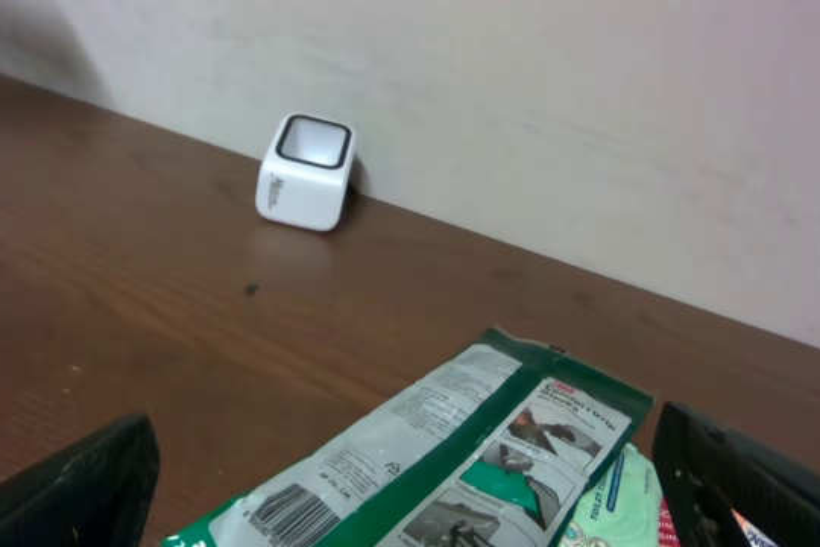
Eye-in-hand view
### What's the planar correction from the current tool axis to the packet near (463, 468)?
right: 0.036m and down: 0.140m

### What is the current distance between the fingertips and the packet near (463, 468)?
0.194m

